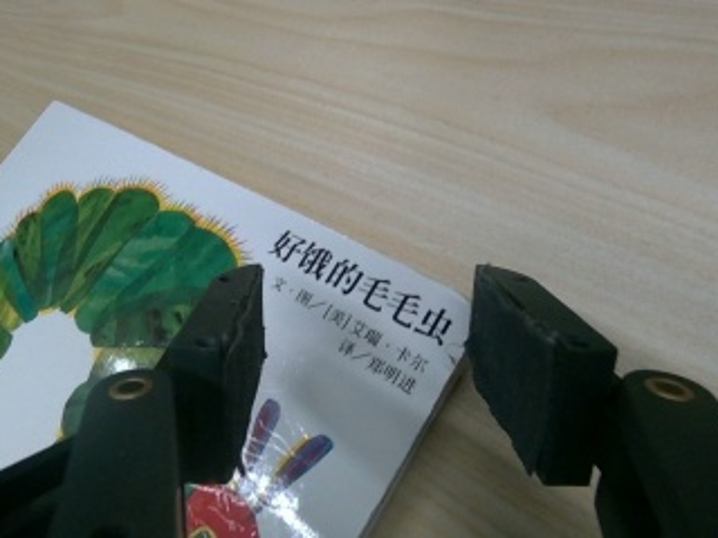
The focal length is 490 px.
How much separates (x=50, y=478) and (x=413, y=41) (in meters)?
0.160

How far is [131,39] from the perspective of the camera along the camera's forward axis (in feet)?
0.701

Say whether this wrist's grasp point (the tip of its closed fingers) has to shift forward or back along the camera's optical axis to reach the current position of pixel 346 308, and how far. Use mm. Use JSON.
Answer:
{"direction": "forward", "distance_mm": 20}

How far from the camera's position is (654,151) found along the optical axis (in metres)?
0.130

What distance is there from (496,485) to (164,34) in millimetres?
214

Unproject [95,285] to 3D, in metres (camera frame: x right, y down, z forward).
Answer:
(-0.088, 0.006, 0.156)

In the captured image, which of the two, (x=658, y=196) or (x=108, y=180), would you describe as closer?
(x=658, y=196)

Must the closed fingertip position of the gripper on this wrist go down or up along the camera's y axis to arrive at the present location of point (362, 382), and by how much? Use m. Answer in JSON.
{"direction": "down", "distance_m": 0.022}

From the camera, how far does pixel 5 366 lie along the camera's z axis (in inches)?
6.04

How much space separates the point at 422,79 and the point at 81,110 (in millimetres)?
147

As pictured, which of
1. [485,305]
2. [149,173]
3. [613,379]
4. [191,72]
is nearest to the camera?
[613,379]

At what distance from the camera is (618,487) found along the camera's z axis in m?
0.067

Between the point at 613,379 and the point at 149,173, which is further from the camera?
the point at 149,173

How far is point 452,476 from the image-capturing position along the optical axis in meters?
0.112

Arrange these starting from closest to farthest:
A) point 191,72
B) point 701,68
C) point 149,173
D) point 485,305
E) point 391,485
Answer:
1. point 485,305
2. point 391,485
3. point 701,68
4. point 149,173
5. point 191,72

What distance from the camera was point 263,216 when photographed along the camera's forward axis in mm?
150

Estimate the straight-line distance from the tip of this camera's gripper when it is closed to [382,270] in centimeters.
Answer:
2.3

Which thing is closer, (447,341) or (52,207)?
(447,341)

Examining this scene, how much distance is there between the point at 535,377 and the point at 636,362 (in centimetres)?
5.1

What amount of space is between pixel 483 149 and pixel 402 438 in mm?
83

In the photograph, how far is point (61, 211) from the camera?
0.574ft

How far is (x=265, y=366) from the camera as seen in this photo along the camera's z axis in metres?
0.133

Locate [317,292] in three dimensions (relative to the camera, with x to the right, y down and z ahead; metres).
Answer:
(-0.012, 0.007, 0.137)

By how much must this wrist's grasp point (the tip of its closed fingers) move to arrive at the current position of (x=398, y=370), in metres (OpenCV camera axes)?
(0.009, 0.019, 0.010)

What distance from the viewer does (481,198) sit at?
13.7 cm

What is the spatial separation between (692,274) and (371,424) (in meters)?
0.082

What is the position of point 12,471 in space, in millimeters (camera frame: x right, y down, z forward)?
(-43, 25, 57)
